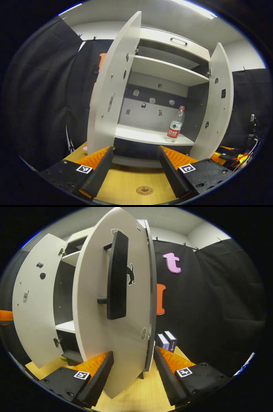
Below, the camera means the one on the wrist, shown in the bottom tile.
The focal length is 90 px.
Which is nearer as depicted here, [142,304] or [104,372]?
[104,372]

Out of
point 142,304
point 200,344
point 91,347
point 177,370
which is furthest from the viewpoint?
point 200,344

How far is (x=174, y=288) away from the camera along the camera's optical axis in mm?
756

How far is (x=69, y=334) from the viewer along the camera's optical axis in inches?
16.99

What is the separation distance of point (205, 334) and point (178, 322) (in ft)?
1.195

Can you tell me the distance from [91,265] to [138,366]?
0.350m

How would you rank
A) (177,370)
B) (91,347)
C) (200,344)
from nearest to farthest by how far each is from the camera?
(177,370)
(91,347)
(200,344)

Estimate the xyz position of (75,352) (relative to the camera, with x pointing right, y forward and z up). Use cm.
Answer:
(-35.3, 38.5, -28.7)

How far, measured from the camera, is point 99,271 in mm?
118

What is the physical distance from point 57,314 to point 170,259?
1.055 metres

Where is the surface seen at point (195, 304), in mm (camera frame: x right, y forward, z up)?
(572, 749, 52)

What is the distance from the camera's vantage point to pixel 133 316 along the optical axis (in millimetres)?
207

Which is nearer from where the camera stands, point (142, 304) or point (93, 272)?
point (93, 272)

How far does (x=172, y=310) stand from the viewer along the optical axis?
0.765 metres

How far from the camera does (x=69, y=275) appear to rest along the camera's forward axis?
0.413m

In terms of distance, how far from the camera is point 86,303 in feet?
0.342

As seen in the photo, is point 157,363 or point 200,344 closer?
point 157,363

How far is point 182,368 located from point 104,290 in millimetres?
159

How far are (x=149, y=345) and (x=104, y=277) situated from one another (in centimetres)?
29.3

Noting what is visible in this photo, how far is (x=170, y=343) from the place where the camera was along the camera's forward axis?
16.19 inches

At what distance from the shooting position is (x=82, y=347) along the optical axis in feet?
0.318

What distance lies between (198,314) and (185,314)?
0.520ft

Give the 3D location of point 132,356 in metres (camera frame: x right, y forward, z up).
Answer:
(-0.008, 0.221, -0.148)
